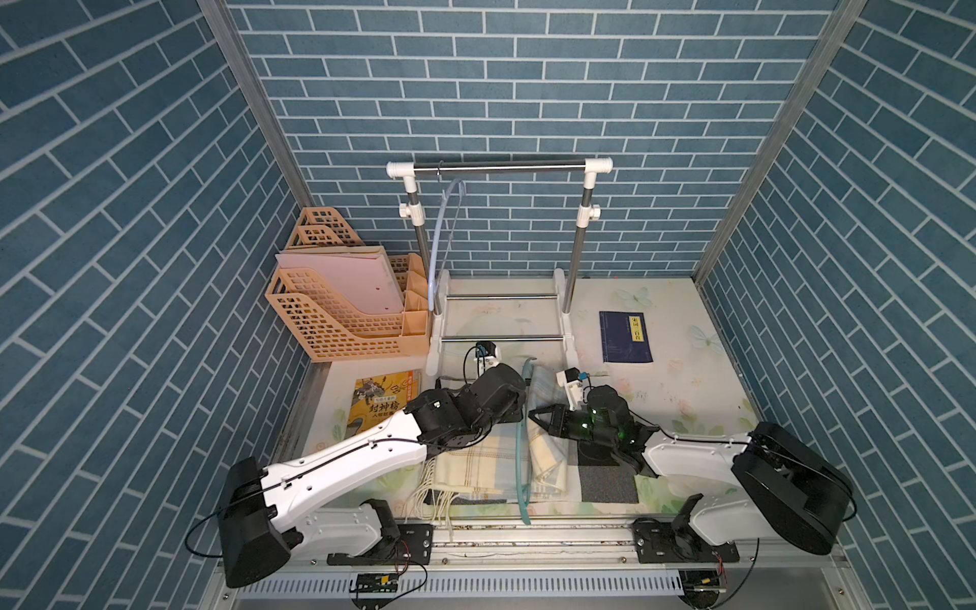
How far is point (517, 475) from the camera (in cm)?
74.8
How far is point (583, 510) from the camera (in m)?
0.80
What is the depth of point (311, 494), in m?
0.42
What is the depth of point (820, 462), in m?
0.47
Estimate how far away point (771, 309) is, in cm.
94.1
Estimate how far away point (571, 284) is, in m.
0.99
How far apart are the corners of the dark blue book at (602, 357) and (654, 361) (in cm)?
14.1
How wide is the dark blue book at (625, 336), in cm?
13.9
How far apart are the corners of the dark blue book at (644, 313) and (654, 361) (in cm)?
15.8
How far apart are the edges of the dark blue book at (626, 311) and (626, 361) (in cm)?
16.5
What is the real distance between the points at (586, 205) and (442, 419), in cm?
53.9
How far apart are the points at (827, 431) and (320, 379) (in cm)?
121.6
